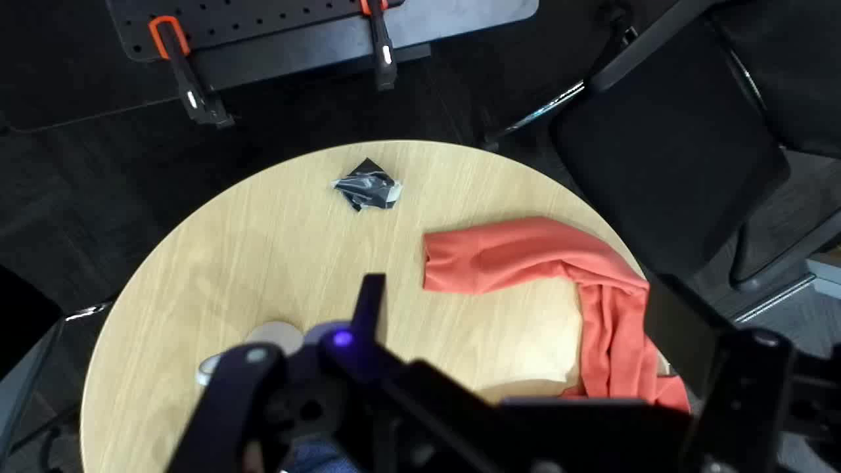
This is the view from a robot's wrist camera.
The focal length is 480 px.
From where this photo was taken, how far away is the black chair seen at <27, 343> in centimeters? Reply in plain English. About 76.7 cm from the camera.
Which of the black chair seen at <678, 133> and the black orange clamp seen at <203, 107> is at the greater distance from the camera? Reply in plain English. The black chair lies farther out.
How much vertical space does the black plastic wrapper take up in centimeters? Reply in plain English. I'd say 1.7 cm.
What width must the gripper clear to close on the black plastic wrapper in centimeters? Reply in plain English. Close to 6.6 cm.
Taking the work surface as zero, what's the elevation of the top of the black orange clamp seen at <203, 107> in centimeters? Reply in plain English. It reaches 9.3 cm.
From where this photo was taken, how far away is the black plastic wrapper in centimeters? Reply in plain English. It's about 66.0 cm away.
